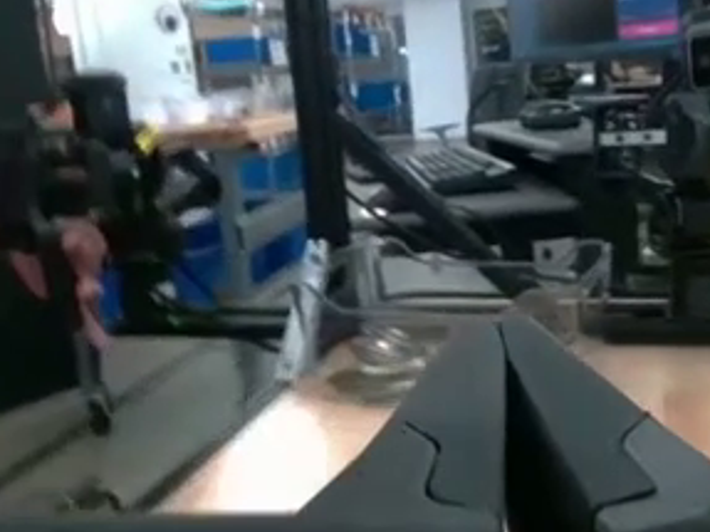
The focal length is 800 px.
- Quick one: depth of the surface at <194, 134>?
- Approximately 242 centimeters.
- Tell me how far it is between the surface at <320, 419> and the surface at <364, 18>.
- Just about 455 centimeters.
- I want to know how far the surface at <347, 350> is from the camera.
- Estimated at 77 centimeters.
- Work out which of the surface at <3, 290> and the surface at <364, 18> is closer to the camera.
- The surface at <3, 290> is closer.
- How distant is the surface at <347, 350> from the surface at <518, 142>?
- That's roughly 75 centimeters.
